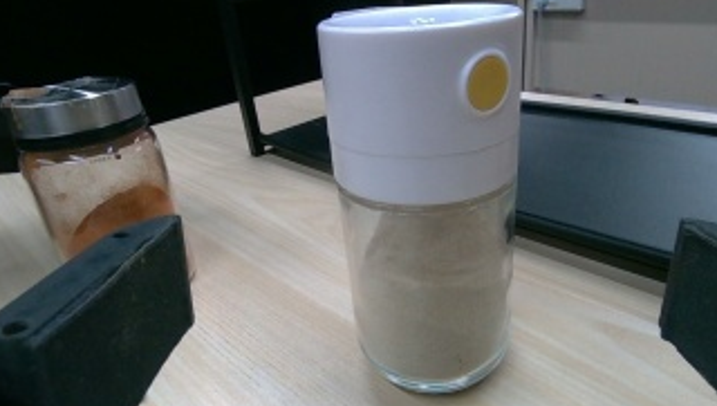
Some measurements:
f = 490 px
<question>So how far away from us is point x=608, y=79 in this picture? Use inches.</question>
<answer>I'd say 60.3 inches.</answer>
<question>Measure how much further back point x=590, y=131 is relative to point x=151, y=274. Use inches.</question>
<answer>About 12.4 inches.</answer>
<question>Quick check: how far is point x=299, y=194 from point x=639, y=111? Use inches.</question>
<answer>About 12.7 inches.</answer>
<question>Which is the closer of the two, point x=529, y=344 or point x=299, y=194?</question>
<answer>I'd say point x=529, y=344.</answer>
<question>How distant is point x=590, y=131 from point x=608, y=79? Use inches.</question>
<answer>The distance is about 52.6 inches.</answer>
